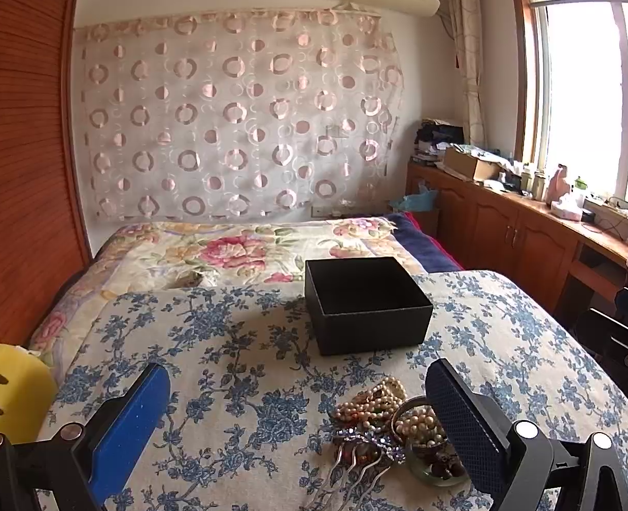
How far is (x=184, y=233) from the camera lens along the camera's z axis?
4.511ft

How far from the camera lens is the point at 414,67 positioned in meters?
2.034

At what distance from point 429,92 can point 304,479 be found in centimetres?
258.6

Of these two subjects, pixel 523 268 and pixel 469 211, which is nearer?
pixel 523 268

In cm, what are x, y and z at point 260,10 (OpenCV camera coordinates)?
(-33.2, -166.4, 164.4)

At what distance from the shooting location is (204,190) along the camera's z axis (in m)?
2.061

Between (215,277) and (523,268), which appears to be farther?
(523,268)

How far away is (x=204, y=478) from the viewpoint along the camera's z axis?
19.4 cm

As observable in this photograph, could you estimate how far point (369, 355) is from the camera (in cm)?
34.0

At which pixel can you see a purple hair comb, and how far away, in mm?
(363, 450), 225 mm

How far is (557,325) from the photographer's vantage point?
38.2cm

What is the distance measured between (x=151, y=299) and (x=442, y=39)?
2.712m

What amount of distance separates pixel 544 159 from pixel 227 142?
214.6 centimetres

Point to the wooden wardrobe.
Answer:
(5,155)

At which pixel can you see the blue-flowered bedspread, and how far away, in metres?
(221,388), 0.285 metres

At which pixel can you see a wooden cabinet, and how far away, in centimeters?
(530, 233), 128.2 centimeters

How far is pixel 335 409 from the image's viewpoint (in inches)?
10.67

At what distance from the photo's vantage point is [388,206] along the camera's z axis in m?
2.211

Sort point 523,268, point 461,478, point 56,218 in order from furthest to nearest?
point 523,268 → point 56,218 → point 461,478

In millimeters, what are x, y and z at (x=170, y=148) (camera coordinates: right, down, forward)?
(-952, -732, 1885)

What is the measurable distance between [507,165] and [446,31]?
1.310m
